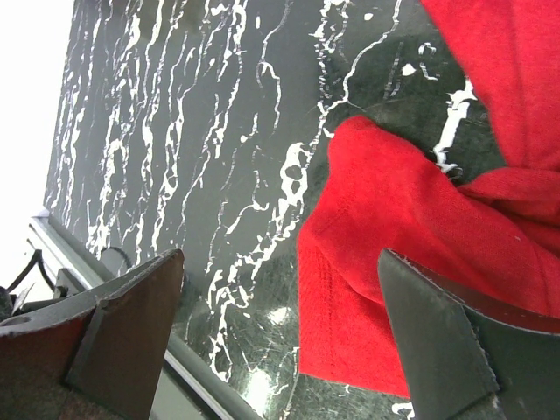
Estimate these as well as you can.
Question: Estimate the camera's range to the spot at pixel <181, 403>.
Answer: About 31.5 cm

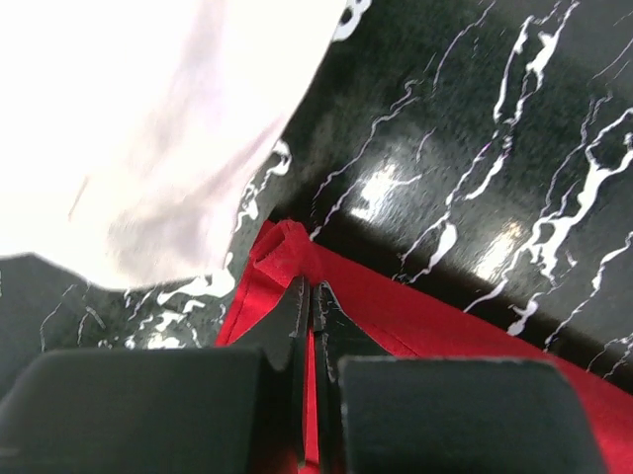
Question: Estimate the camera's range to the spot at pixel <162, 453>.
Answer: About 3.2 cm

